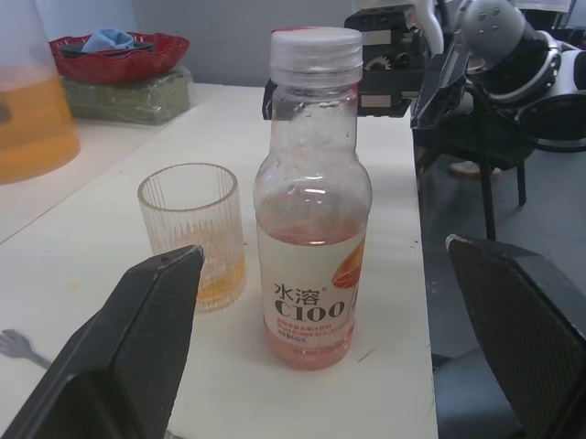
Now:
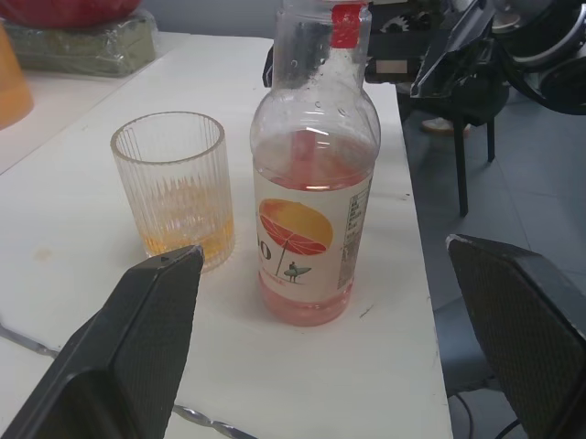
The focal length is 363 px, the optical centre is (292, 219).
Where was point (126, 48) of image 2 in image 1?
[164, 100]
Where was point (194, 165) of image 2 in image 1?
[207, 213]
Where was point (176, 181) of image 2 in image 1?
[191, 226]
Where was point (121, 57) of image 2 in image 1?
[158, 108]
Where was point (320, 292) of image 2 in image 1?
[317, 334]
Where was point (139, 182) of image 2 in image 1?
[159, 226]
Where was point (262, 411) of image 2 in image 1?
out of view
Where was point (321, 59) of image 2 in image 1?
[314, 130]
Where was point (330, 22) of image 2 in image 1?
[318, 100]
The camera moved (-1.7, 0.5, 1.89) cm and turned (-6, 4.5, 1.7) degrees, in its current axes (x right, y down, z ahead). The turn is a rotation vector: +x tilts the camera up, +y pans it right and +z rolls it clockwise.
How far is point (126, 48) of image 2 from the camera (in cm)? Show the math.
Match in image 1: (164, 100)
Lens distortion: small
Corrected for the turn = (164, 100) rotated by (6, -4.5, -1.7) degrees = (120, 56)
Disparity in y = 56 − 48 = 8 px, too small to triangulate
Depth ≈ 50.2 cm
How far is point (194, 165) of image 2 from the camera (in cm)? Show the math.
Match in image 1: (207, 213)
Lens distortion: small
Corrected for the turn = (207, 213) rotated by (6, -4.5, -1.7) degrees = (175, 177)
Disparity in x = 175 − 194 = -19 px
Pixels from centre = 175 − 292 = -117 px
Depth = (focal length × move right − pixels from centre × move ahead) ÷ disparity = (363 × (-1.7) − (-117) × 1.89) ÷ (-19) = (-617.1 − (-221.13)) ÷ (-19) = -395.97 ÷ (-19) = 20.8 cm
